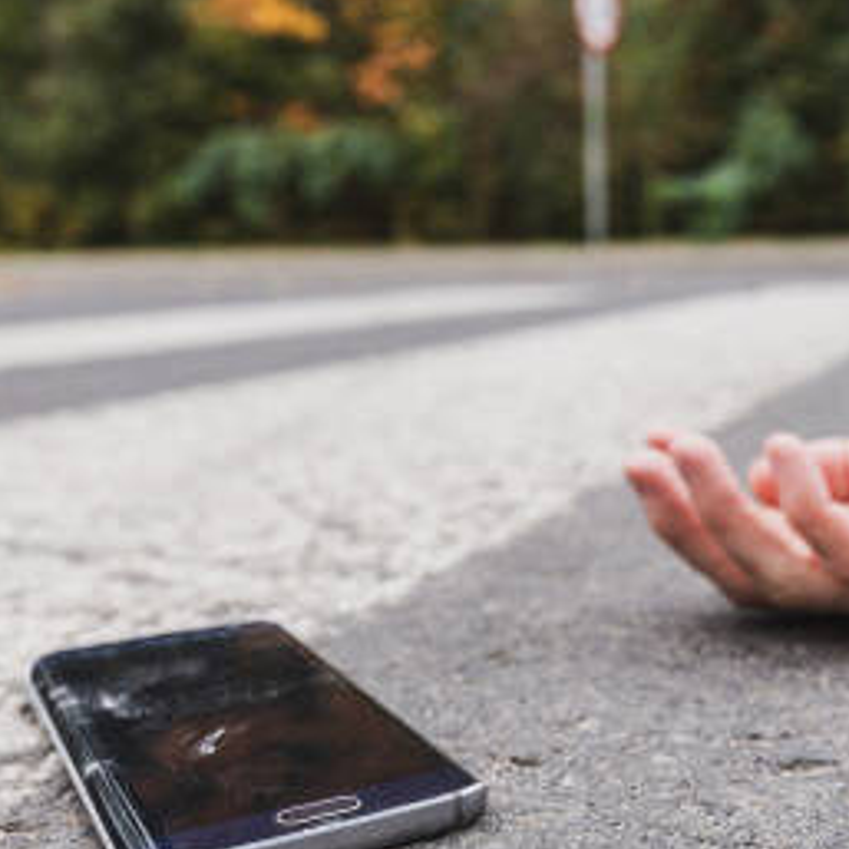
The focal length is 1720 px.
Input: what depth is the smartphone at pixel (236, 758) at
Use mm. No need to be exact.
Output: 328 millimeters
